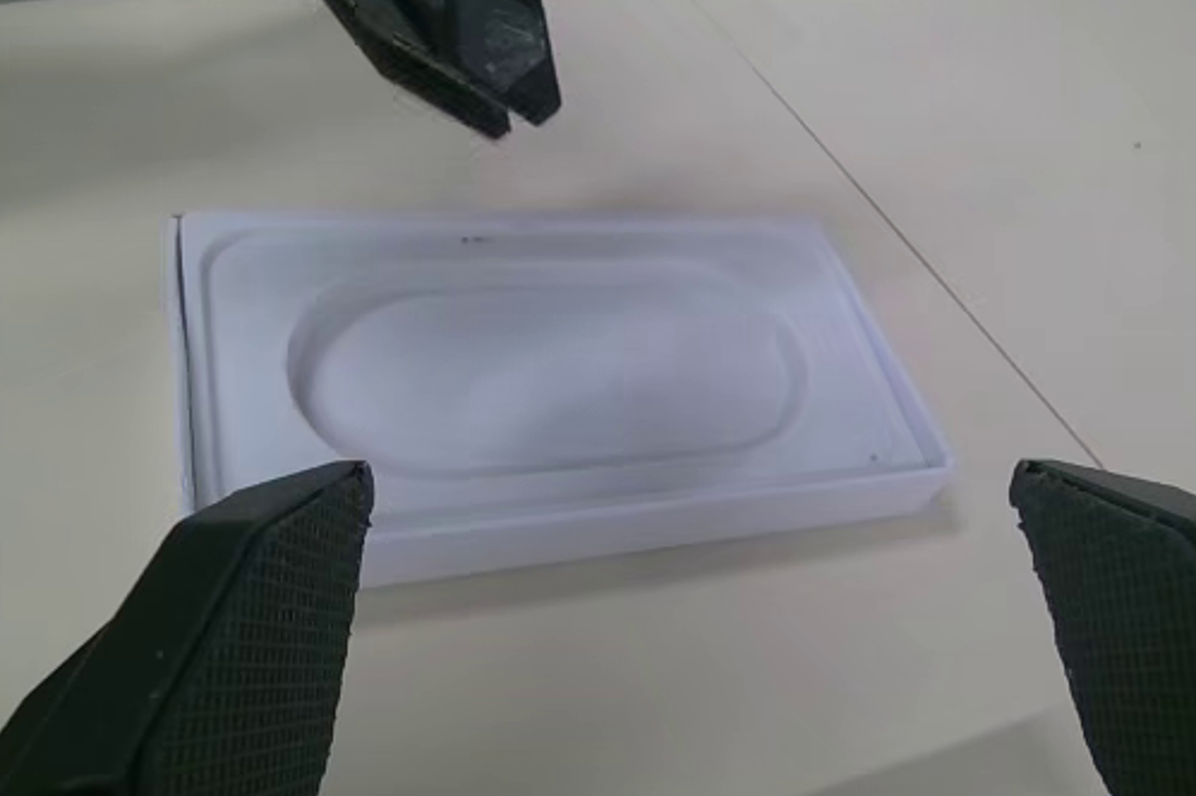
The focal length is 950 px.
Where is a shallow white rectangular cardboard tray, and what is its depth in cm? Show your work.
Position in the image: (557, 387)
Edges: (178, 399), (919, 399)
Size in the image = 919 - 178 = 741 px
Actual size ≈ 18.1 cm
Distance from the camera = focal length · actual size / size in the image = 950 · 18.1 / 741 = 23.2 cm
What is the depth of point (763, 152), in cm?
33.1
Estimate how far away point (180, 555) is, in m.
0.072
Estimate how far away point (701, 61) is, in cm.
36.1
